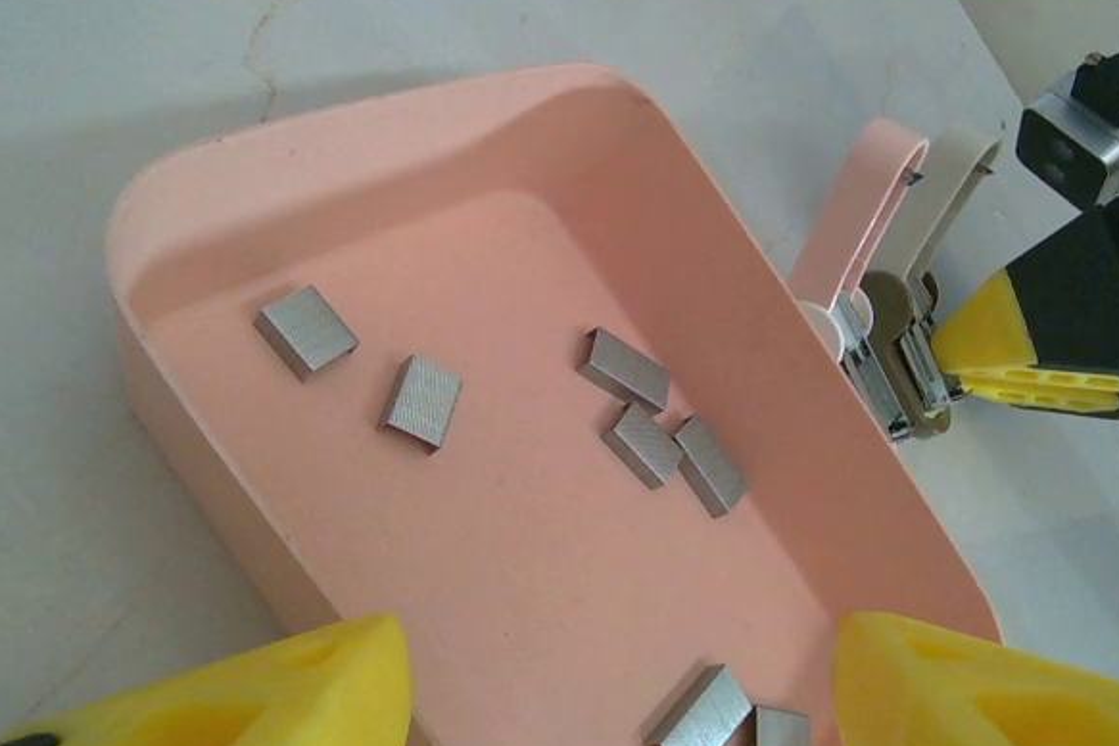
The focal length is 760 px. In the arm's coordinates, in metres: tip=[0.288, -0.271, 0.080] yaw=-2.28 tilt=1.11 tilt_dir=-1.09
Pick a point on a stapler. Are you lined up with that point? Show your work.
Stapler: at (881, 277)
Where the gripper would land if it went straight down: (415, 702)
Offset right in the image ≈ 0.155 m
Offset up in the image ≈ 0.154 m
Image right, in the arm's axes = (cos(yaw), sin(yaw)) = (cos(-2.28), sin(-2.28)) = (-0.651, -0.759)
Image up, in the arm's axes = (-sin(yaw), cos(yaw)) = (0.759, -0.651)
Move = offset right * image right + offset up * image up = 0.155 * (-0.651, -0.759) + 0.154 * (0.759, -0.651) = (0.016, -0.218) m
Goal = tip + move = (0.288, -0.271) + (0.016, -0.218) = (0.304, -0.489) m
Length of the move = sqrt(0.016^2 + (-0.218)^2) = 0.219 m
Lined up (within 0.02 m)? 0.219 >= 0.02, so no
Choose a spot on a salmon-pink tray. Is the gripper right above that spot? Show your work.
Salmon-pink tray: at (513, 142)
Where the gripper would land if it went straight down: (415, 702)
Offset right in the image ≈ -0.002 m
Offset up in the image ≈ 0.122 m
Image right, in the arm's axes = (cos(yaw), sin(yaw)) = (cos(-2.28), sin(-2.28)) = (-0.651, -0.759)
Image up, in the arm's axes = (-sin(yaw), cos(yaw)) = (0.759, -0.651)
Move = offset right * image right + offset up * image up = -0.002 * (-0.651, -0.759) + 0.122 * (0.759, -0.651) = (0.094, -0.078) m
Goal = tip + move = (0.288, -0.271) + (0.094, -0.078) = (0.382, -0.349) m
Length of the move = sqrt(0.094^2 + (-0.078)^2) = 0.122 m
Lined up (within 0.02 m)? 0.122 >= 0.02, so no
